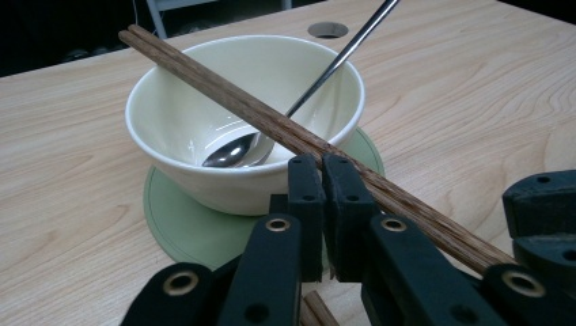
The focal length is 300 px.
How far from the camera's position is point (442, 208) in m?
0.182

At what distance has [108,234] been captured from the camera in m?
0.177

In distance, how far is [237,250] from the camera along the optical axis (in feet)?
0.534

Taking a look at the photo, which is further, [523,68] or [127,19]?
[127,19]

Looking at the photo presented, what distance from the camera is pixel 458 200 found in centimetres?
18.5

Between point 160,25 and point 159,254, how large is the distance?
1648 mm

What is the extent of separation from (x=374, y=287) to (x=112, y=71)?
1.133 feet

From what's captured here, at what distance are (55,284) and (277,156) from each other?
143 mm

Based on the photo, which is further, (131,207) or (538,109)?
(538,109)

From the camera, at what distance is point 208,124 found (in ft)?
0.675

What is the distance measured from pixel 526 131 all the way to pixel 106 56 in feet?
1.371

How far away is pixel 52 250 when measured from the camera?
17.0cm

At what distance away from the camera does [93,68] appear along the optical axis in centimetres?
31.6

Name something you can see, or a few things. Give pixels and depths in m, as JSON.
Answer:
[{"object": "metal spoon", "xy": [336, 65], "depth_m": 0.169}, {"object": "cream bowl", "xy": [223, 189], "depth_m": 0.124}, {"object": "green coaster", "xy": [189, 224], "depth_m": 0.175}]

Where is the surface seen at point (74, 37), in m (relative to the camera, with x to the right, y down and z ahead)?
(-1.212, -0.713, 1.654)

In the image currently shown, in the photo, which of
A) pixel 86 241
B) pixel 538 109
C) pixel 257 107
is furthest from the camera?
pixel 538 109

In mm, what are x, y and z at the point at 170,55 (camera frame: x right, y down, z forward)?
(-66, -60, 163)

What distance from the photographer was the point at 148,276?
158 mm
